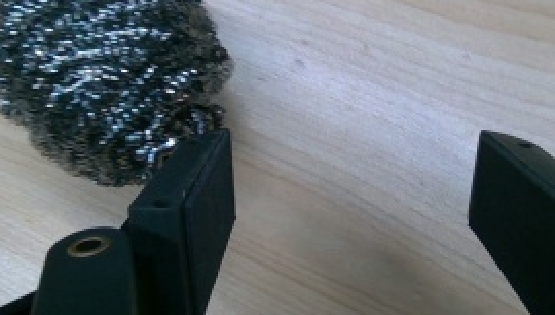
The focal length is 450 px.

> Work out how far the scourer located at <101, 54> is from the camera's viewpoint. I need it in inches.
4 in
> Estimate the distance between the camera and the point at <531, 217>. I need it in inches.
3 in
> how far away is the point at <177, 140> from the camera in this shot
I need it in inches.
4 in
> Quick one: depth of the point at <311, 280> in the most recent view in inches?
5 in
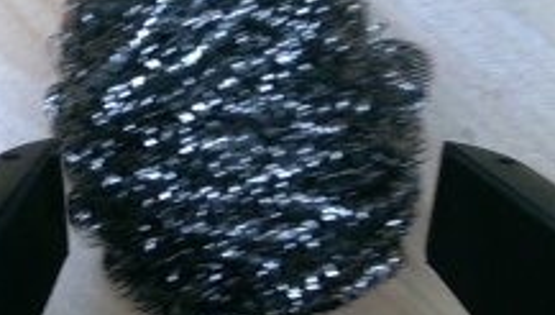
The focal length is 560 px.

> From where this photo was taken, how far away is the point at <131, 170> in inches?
3 in
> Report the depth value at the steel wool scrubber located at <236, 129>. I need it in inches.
3 in
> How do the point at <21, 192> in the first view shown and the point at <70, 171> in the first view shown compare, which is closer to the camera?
the point at <70, 171> in the first view shown
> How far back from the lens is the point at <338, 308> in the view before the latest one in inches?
5 in
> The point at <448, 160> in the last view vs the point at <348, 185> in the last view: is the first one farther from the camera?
yes
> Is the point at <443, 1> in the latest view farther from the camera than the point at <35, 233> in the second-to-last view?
no
